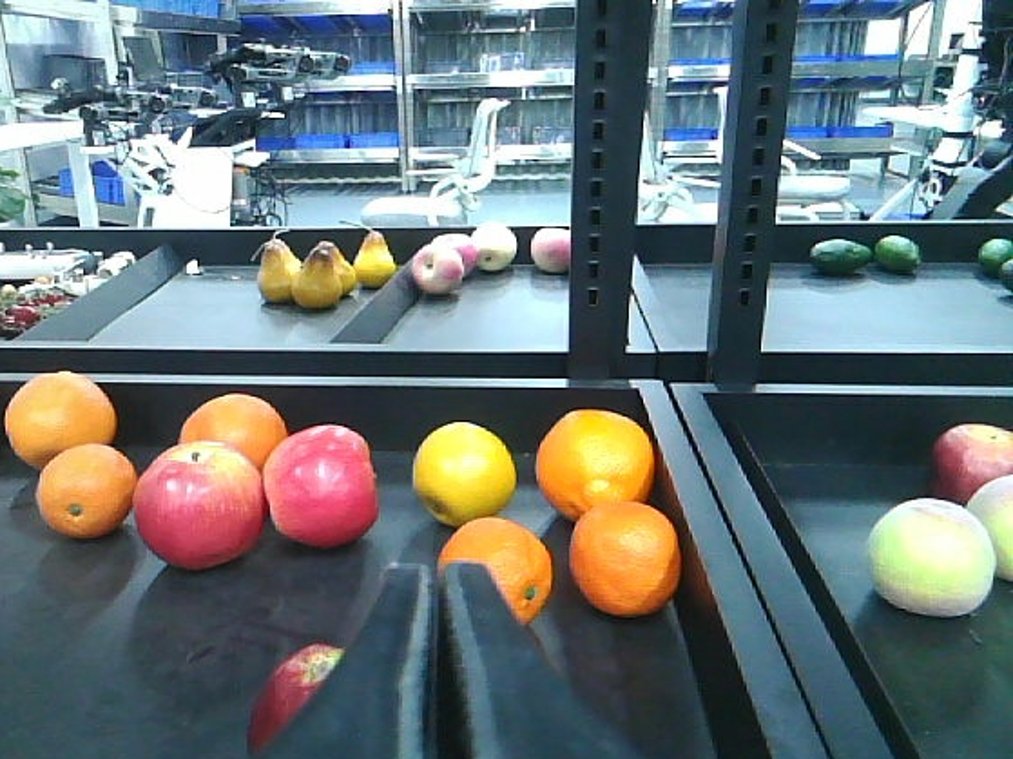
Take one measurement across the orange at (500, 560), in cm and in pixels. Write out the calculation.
Actual span ≈ 7.1 cm
Endpoints: (456, 533), (549, 591)
Apparent span = sqrt((549 - 456)^2 + (591 - 533)^2) = 110 px
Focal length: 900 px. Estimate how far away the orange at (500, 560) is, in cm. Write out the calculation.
Depth = focal length * actual span / apparent span = 900 * 7.1 / 110 = 58.1 cm
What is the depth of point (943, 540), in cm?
57.0
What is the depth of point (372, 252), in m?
1.441
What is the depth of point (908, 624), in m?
0.587
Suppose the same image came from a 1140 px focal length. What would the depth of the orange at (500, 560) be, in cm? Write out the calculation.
Depth = focal length * actual span / apparent span = 1140 * 7.1 / 110 = 73.6 cm
